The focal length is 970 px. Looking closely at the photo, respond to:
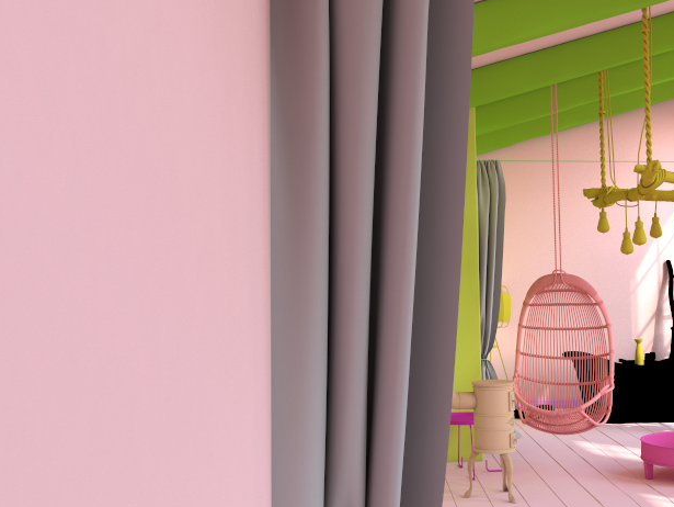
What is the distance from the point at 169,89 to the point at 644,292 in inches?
452

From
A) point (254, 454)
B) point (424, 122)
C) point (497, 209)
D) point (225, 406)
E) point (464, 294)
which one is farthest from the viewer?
point (497, 209)

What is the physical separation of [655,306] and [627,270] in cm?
55

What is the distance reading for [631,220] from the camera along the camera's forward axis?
1165cm

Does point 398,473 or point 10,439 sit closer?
point 10,439

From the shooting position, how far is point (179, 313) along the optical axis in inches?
33.9

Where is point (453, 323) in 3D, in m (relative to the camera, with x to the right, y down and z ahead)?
(0.21, 0.12, 1.74)

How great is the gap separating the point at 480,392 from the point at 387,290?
5393 millimetres

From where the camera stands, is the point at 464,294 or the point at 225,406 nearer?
the point at 225,406

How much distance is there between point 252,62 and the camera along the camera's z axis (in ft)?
4.83

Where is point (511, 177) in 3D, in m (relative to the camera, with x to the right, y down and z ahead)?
(2.11, -0.92, 11.71)

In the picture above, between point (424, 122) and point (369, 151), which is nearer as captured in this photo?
point (369, 151)

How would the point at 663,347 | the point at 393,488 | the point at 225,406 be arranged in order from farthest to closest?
the point at 663,347, the point at 393,488, the point at 225,406

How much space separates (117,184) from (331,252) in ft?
3.62

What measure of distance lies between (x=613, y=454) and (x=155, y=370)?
8364 mm

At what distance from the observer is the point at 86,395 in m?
0.58

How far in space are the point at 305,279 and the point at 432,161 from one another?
33 centimetres

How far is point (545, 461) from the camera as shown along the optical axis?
327 inches

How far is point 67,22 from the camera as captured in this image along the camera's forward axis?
0.55 metres

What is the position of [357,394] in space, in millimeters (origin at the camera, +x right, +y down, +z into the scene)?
(37, 245, 1695)

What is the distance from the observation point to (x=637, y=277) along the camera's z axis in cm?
1163

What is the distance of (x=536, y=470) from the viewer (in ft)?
26.1

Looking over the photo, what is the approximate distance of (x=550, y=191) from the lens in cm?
1169
